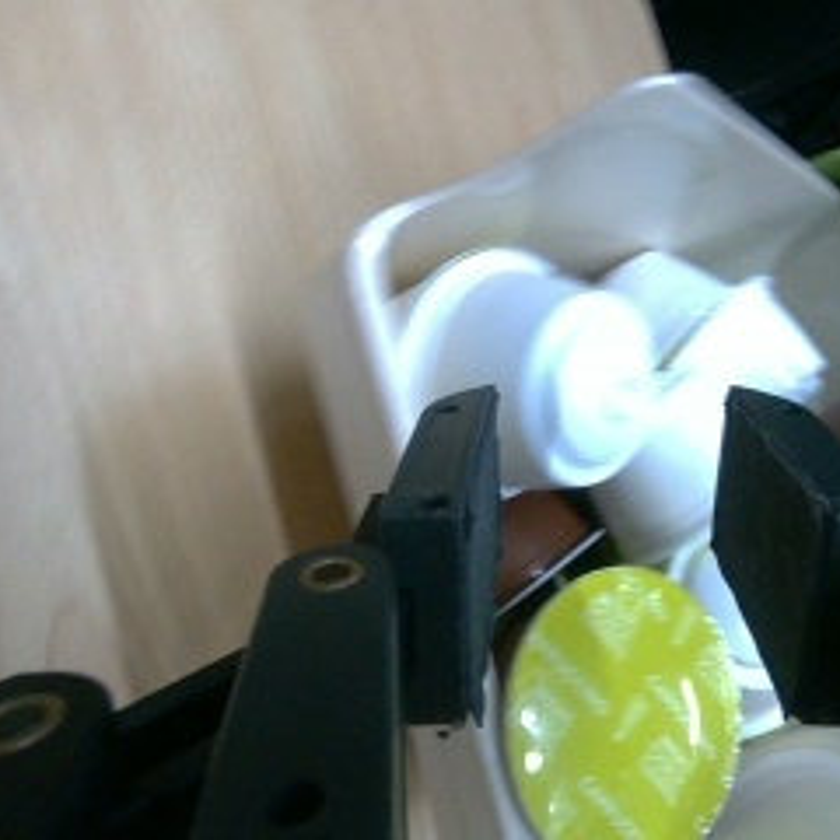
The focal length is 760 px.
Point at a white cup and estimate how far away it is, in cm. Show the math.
Position in the image: (516, 330)
Endpoints: (443, 270), (631, 458)
Span in the image = √((631 − 443)² + (458 − 270)²) = 266 px
Actual span ≈ 5.2 cm
Depth = focal length × actual span / span in the image = 760 × 5.2 / 266 = 14.9 cm
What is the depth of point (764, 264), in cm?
23.8
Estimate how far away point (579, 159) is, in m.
0.14
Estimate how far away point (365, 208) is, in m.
0.23
